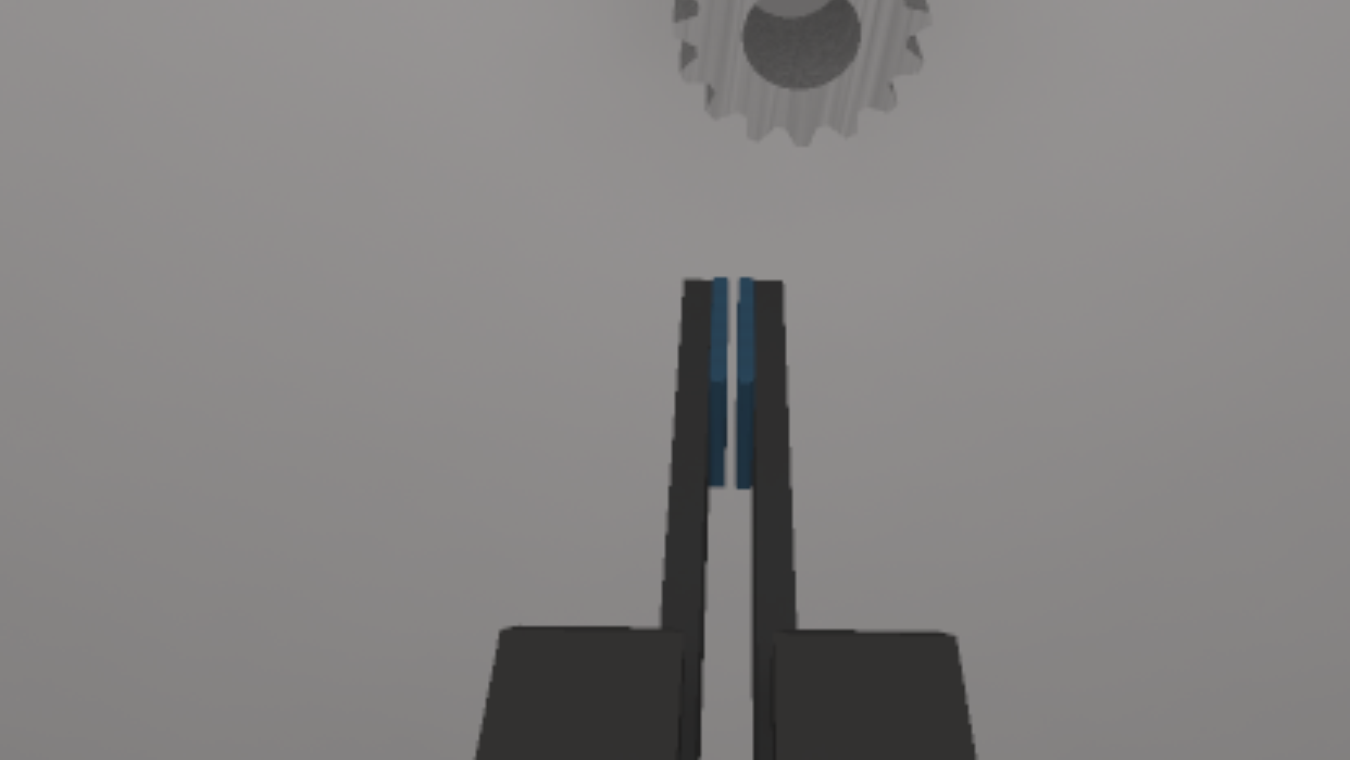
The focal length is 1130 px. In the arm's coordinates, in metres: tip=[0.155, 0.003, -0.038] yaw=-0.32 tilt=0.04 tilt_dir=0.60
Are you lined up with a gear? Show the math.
Gear: pixel (820, 44)
Going straight down, the gripper lands at: (727, 73)
Offset right in the picture ≈ 0.013 m
Offset up in the picture ≈ 0.011 m
Picture right, in the arm's axes = (cos(yaw), sin(yaw)) = (cos(-0.32), sin(-0.32)) = (0.949, -0.315)
Picture up, in the arm's axes = (-sin(yaw), cos(yaw)) = (0.315, 0.949)
Move = offset right × picture right + offset up × picture up = 0.013 × (0.949, -0.315) + 0.011 × (0.315, 0.949) = (0.016, 0.006) m
Goal = tip + move = (0.155, 0.003) + (0.016, 0.006) = (0.171, 0.009) m
Distance to move = √(0.016² + 0.006²) = 0.017 m
Lined up (within 0.02 m)? 0.017 < 0.02, so yes
